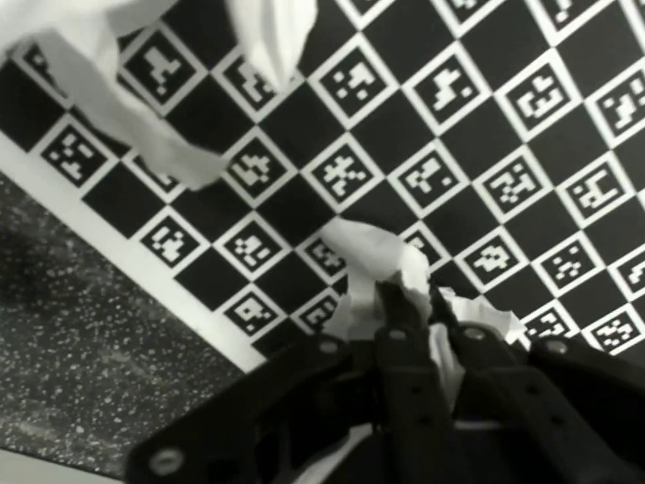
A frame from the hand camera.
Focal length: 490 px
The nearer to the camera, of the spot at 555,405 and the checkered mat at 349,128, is the spot at 555,405.
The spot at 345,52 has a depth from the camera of 6 inches.
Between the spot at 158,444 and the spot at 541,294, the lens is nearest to the spot at 158,444.
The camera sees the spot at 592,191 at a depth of 6 inches.
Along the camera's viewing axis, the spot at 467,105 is 6 inches out.
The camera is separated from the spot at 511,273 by 7 inches.
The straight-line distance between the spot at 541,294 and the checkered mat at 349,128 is 4 inches.
